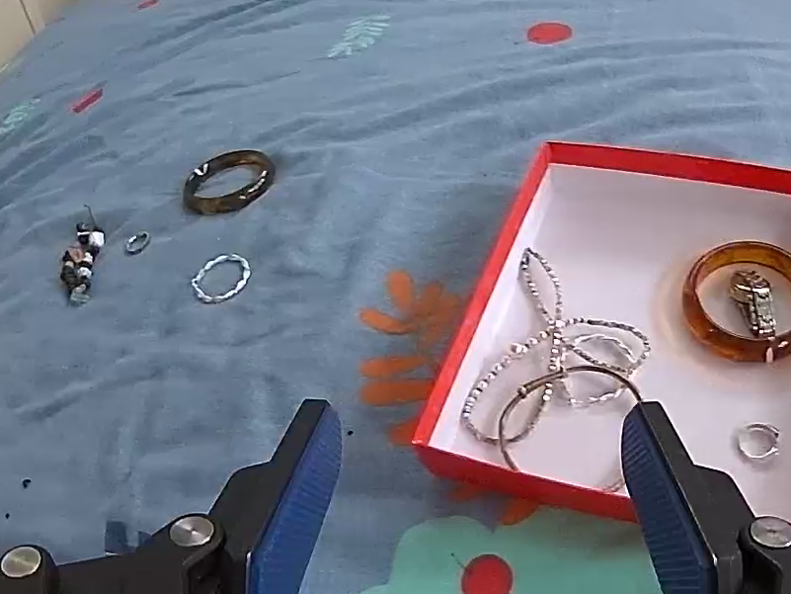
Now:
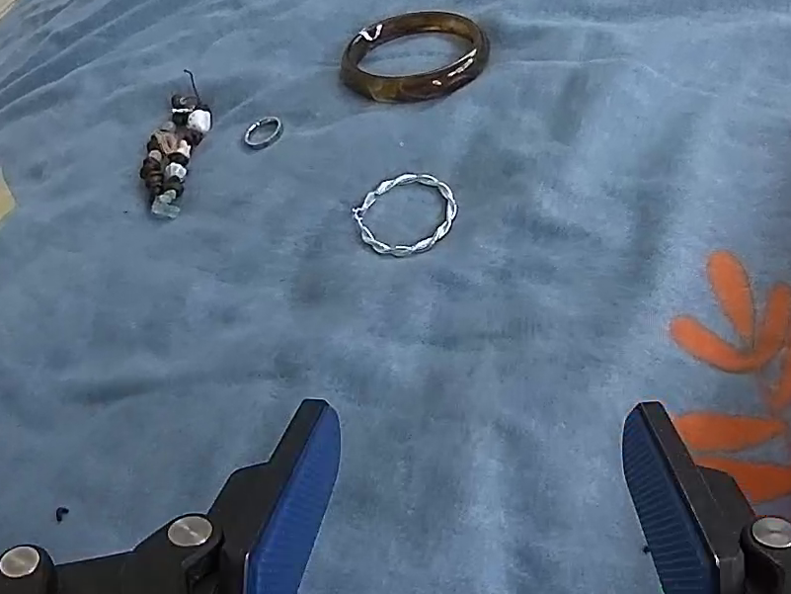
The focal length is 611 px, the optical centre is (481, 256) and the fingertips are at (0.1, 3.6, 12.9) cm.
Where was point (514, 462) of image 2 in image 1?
[273, 394]
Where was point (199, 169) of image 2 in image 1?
[99, 270]
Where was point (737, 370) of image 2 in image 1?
[400, 332]
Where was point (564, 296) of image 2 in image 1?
[301, 307]
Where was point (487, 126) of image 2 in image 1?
[267, 221]
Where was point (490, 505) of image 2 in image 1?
[262, 419]
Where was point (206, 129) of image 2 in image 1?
[101, 244]
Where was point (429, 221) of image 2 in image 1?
[233, 280]
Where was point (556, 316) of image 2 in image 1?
[296, 319]
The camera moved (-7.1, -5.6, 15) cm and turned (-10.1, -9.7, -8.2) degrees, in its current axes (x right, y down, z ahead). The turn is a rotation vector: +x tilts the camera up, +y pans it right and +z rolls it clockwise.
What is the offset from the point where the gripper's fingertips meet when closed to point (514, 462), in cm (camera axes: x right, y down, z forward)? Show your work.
In image 1: (273, 394)
Lens distortion: small
Corrected for the turn = (273, 394) rotated by (10.1, 9.7, 8.2) degrees = (377, 259)
Shift in y = 259 − 462 = -203 px
Pixels from centre = 259 − 256 = 3 px
Depth = (focal length × move down − pixels from centre × move ahead) / shift = (611 × (-5.6) − 3 × 15) / (-203) = (-3421.6 − 45) / (-203) = -3466.6 / (-203) = 17.1 cm
Right of the camera ≈ 1.0 cm
Down from the camera ≈ 6.0 cm
Offset = (right, down, depth) − fingertips = (1.0, 6.0, 17.1) − (0.1, 3.6, 12.9) = (0.9, 2.4, 4.2) cm
Between the fingers? no
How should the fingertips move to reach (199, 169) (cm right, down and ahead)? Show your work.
In image 1: (99, 270)
Lens distortion: significant, but it mostly cancels in the depth
Corrected for the turn = (99, 270) rotated by (10.1, 9.7, 8.2) degrees = (234, 121)
Shift in y = 121 − 169 = -48 px
Pixels from centre = 121 − 256 = -135 px
Depth = (focal length × move down − pixels from centre × move ahead) / shift = (611 × (-5.6) − (-135) × 15) / (-48) = (-3421.6 − (-2025)) / (-48) = -1396.6 / (-48) = 29.1 cm
Right of the camera ≈ -14.6 cm
Down from the camera ≈ -4.5 cm
Offset = (right, down, depth) − fingertips = (-14.6, -4.5, 29.1) − (0.1, 3.6, 12.9) = (-14.7, -8.1, 16.2) cm
Between the fingers? no
